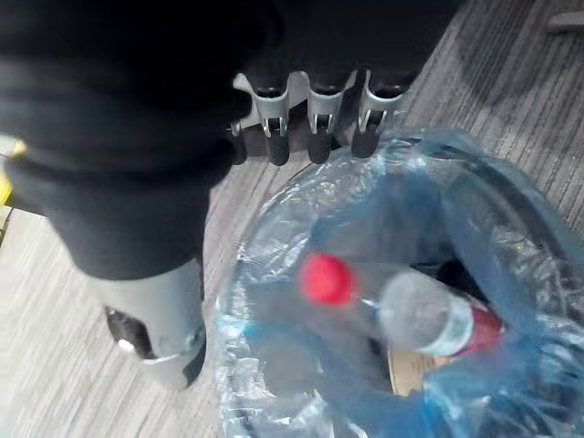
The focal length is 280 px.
Is it the case that the point at x=244, y=369 lies farther from the camera than the point at x=539, y=88?
no
Tell me which of the point at x=26, y=28 and the point at x=166, y=267 sits nearer to the lens.
the point at x=26, y=28
Which is more close to camera, the point at x=225, y=384 or the point at x=169, y=328?
the point at x=169, y=328
Are the camera and the point at x=516, y=84 separated by more than 0.3 metres?
yes
Estimate the true distance between the point at x=539, y=88 and the point at x=166, y=267. Give it in metres.
0.587 metres
